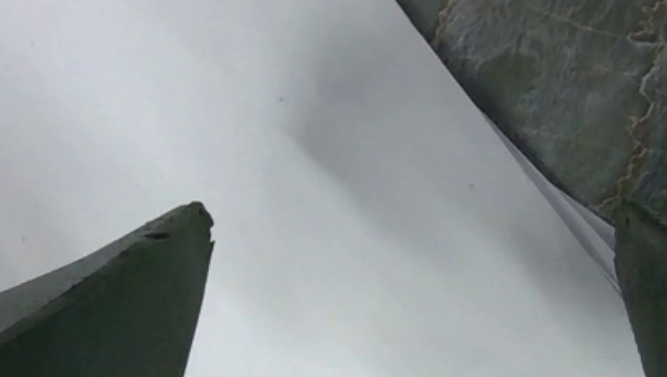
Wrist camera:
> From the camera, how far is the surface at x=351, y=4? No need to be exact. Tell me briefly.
17 centimeters from the camera.
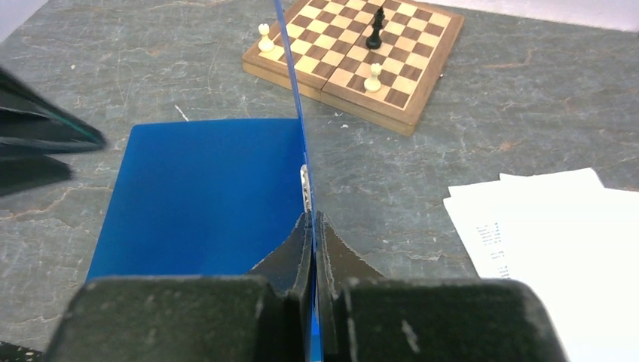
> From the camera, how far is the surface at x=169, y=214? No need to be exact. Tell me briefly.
39 centimeters from the camera.
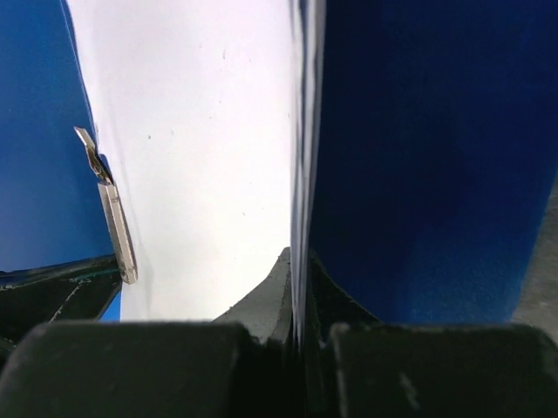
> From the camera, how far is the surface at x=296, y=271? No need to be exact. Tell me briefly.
11 centimeters from the camera.
